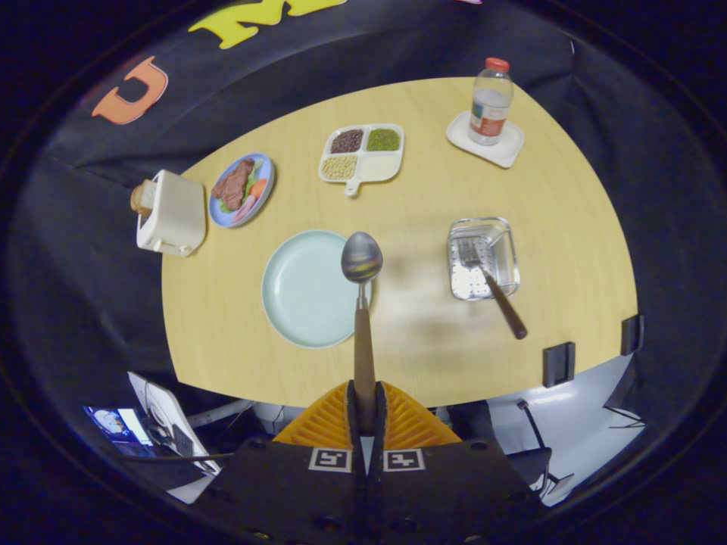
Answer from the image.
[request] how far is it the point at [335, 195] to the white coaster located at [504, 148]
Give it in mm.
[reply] 340 millimeters
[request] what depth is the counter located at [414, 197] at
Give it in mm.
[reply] 380 millimeters
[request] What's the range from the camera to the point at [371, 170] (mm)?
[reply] 398 millimeters
